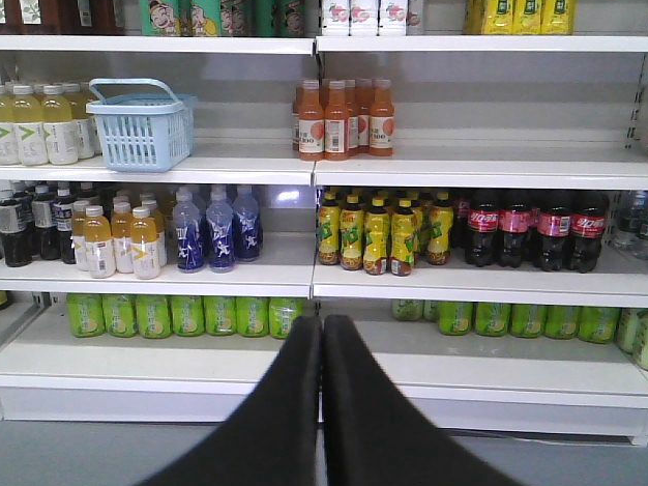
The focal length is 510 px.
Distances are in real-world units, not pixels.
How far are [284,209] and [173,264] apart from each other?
39.3 centimetres

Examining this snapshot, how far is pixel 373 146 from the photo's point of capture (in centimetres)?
136.1

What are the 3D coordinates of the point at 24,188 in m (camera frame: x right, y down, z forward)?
(-0.835, -0.154, 1.426)

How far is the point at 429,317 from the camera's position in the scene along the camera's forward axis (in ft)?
5.298

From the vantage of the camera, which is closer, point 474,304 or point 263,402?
point 263,402

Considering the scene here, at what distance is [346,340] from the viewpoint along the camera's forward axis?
0.103 metres

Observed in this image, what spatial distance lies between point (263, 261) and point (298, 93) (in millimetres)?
471

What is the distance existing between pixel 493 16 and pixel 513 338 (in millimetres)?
903

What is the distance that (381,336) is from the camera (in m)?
1.537

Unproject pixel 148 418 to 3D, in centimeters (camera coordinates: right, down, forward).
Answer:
(-48.2, 48.1, 142.9)

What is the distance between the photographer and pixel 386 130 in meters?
1.335

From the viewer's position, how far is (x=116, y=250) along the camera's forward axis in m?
1.336

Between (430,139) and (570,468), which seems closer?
(570,468)

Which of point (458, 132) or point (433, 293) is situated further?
point (458, 132)

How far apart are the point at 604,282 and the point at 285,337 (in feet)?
2.882

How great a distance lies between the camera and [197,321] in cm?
154.0

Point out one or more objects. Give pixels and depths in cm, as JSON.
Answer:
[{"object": "coke", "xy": [534, 228], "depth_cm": 139.4}]

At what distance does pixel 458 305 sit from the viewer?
1.492 metres
